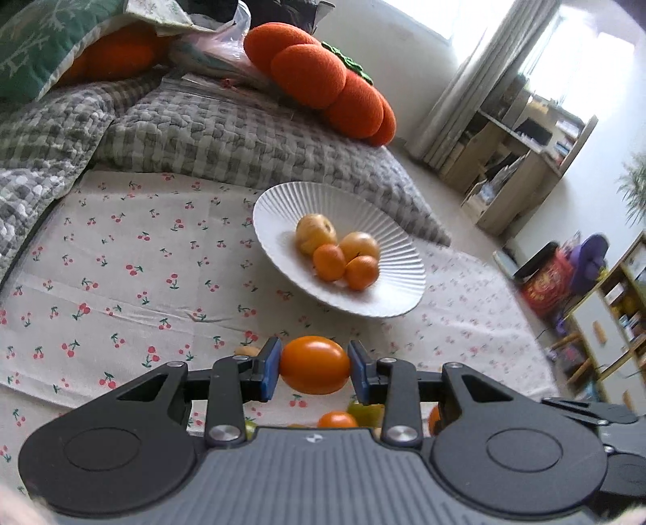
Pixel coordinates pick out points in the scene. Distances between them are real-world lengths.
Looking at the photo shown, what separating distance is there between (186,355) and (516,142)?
2.530m

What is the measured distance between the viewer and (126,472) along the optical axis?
0.042m

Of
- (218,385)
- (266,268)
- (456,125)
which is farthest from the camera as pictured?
(456,125)

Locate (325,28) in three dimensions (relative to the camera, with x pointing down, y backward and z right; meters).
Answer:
(-1.820, -1.652, 0.087)

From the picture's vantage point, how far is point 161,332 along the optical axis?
22.3 cm

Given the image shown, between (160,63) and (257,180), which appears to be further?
(160,63)

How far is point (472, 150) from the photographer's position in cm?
205.8

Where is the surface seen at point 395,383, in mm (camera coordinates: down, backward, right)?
(33, -85, 25)

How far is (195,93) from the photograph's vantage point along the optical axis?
1.330 feet

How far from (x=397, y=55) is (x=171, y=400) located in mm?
2548

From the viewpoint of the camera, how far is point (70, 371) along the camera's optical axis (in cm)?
16.4

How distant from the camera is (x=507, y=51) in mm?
1497

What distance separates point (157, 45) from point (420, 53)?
222.2 centimetres

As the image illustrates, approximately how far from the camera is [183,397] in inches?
3.27

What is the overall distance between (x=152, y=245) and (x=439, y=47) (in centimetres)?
258.6

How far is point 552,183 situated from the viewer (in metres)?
1.532

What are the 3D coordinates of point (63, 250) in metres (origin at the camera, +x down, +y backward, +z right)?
(-0.025, -0.220, -0.248)

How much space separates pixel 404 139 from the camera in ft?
7.712

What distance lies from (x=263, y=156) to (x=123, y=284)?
0.251m

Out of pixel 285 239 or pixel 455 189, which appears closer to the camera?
pixel 285 239

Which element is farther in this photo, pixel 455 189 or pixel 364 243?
pixel 455 189

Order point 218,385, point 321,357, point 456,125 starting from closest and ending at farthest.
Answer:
point 218,385 → point 321,357 → point 456,125

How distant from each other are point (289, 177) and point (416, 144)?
2.179 meters
